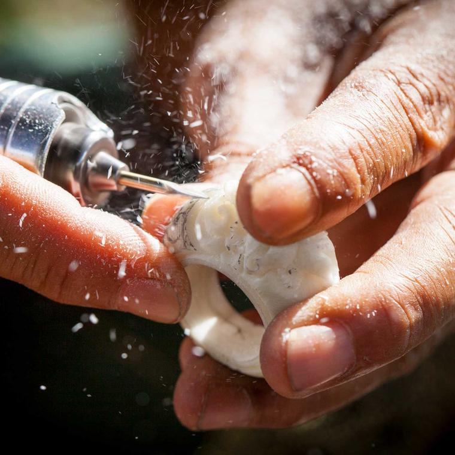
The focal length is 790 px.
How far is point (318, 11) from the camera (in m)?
0.236
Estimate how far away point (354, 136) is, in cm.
14.8
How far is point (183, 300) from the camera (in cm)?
16.7
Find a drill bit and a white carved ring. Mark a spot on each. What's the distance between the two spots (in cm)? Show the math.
Drill bit: pixel (155, 184), depth ≈ 16.2 cm
White carved ring: pixel (248, 270), depth ≈ 15.5 cm
Gap in the image plane ≈ 2.6 cm
Depth gap = 16.2 − 15.5 = 0.7 cm
Total distance = √(gap in the image plane² + depth gap²) = √(2.6² + 0.7²) = 2.7 cm
